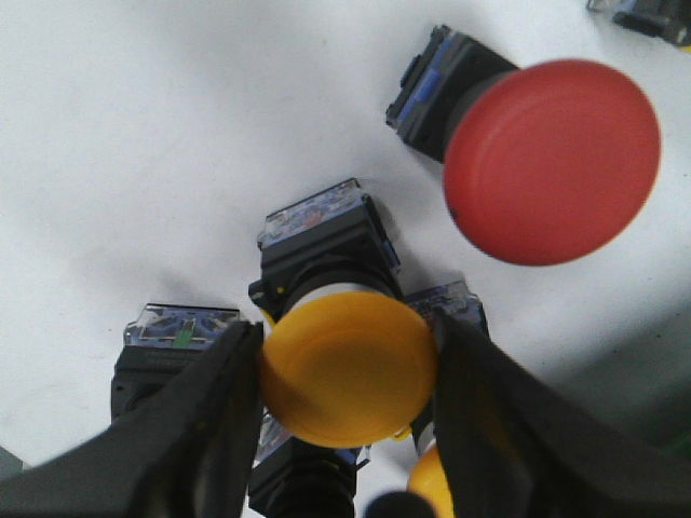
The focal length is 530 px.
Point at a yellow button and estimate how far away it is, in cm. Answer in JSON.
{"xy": [349, 360], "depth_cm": 10.8}
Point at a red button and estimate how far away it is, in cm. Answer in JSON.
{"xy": [553, 155], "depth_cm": 9.2}
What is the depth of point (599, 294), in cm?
19.6
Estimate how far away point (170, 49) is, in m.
0.153
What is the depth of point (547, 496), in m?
0.066
